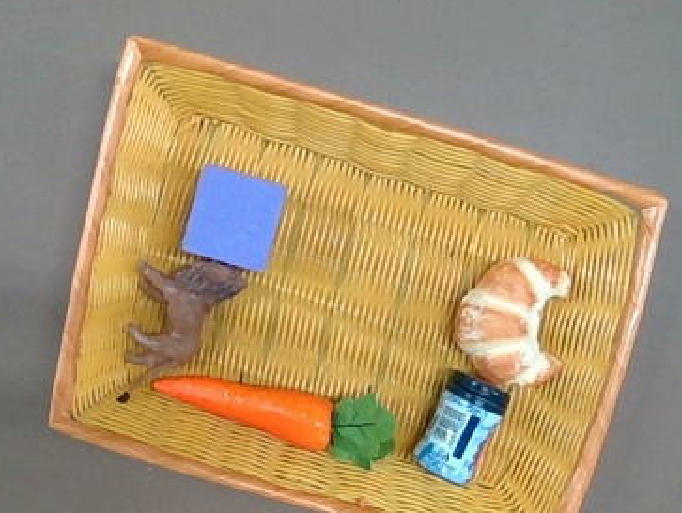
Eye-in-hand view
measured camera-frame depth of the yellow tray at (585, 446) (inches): 21
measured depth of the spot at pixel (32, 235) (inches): 22
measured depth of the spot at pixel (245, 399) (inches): 22
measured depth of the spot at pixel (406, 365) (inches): 23
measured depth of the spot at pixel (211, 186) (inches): 20
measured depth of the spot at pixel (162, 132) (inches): 22
